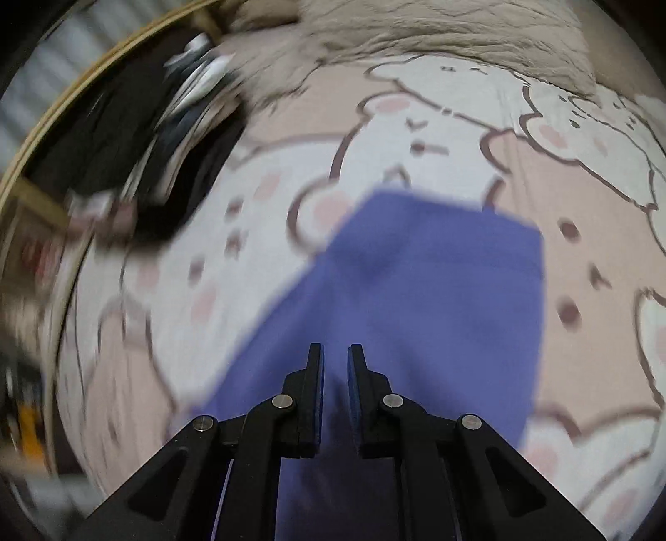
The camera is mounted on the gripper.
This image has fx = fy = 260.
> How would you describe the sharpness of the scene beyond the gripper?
Noticeably blurred, especially towards the left.
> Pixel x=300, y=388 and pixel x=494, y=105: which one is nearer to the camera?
Pixel x=300, y=388 is closer.
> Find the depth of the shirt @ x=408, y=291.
About 175 mm from the camera.
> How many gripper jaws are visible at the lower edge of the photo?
There are two gripper jaws visible.
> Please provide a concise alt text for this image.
A black robotic gripper is positioned above a blue-purple cloth lying on bedding printed with cartoon animal faces.
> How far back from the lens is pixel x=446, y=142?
230 mm or so.
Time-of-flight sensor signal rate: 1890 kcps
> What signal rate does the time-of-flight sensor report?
The time-of-flight sensor reports a signal rate of 1890 kcps.
